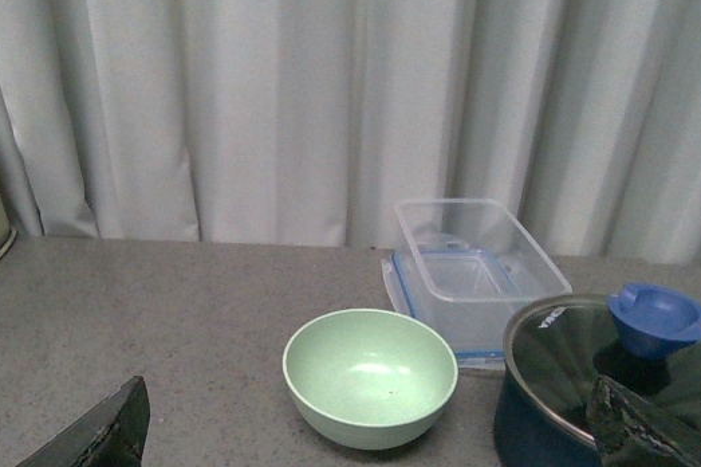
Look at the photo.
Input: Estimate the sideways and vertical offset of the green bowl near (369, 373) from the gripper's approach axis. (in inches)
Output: Move the gripper 1.6 in to the right and 9.8 in down.
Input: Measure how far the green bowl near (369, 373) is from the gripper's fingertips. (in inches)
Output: Looks like 15.1 in.
